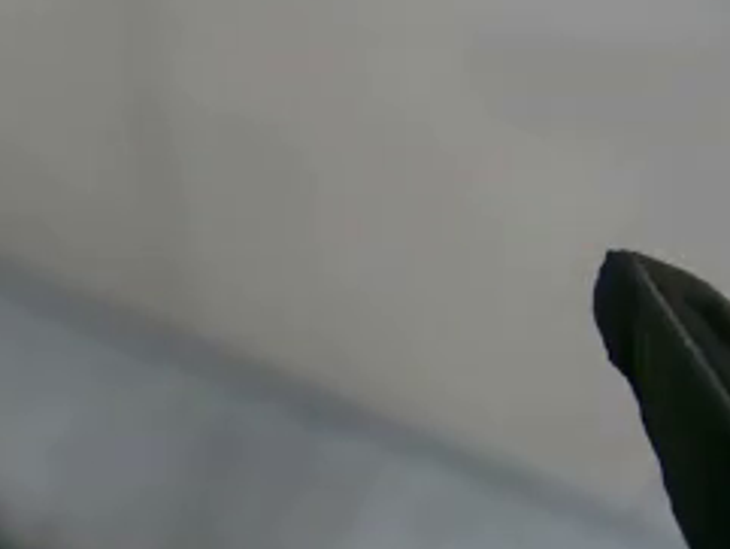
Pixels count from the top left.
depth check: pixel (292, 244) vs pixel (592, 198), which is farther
pixel (292, 244)
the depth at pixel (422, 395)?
around 916mm
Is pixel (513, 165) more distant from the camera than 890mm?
no
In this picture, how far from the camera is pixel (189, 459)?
around 917mm
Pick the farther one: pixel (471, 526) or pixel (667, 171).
pixel (471, 526)
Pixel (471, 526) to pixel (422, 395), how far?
around 120mm
